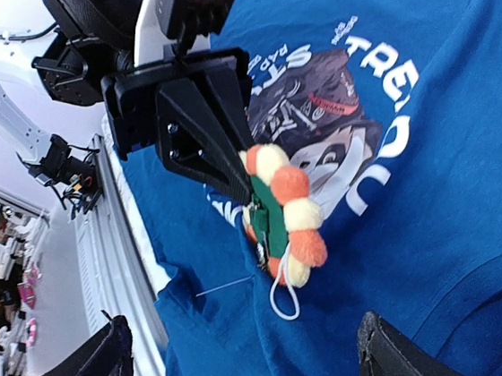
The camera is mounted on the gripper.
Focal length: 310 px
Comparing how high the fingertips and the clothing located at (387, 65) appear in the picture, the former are lower.
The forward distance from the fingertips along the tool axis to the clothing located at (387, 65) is 15.6 cm.
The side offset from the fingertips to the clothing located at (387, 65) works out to 11.1 cm to the right.
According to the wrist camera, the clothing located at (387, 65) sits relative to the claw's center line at 7.8 cm up.
